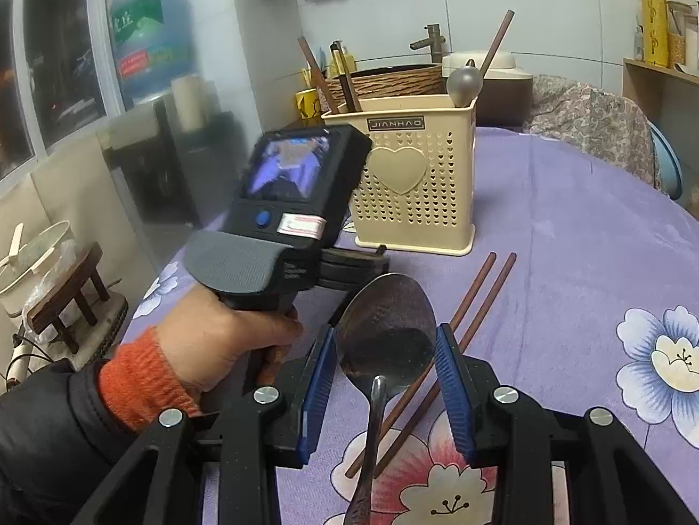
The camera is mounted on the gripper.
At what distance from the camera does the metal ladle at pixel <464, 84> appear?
271 mm

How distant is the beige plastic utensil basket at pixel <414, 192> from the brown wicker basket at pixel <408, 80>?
622 mm

